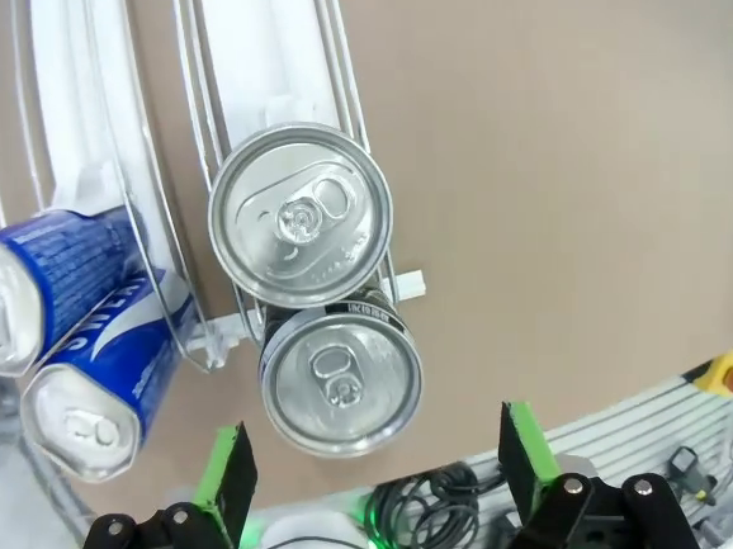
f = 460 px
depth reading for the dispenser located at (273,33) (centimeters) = 24.3
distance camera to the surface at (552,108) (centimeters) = 28.4
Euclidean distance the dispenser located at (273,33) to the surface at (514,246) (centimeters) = 20.8
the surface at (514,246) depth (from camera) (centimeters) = 30.5
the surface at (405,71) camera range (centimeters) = 26.5
